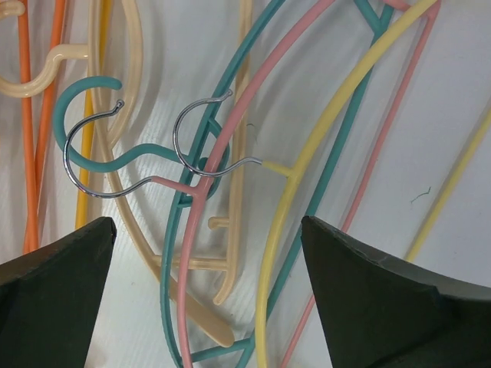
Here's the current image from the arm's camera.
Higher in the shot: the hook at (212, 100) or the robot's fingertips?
the hook at (212, 100)
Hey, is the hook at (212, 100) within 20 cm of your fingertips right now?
yes
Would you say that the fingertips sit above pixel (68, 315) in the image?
yes
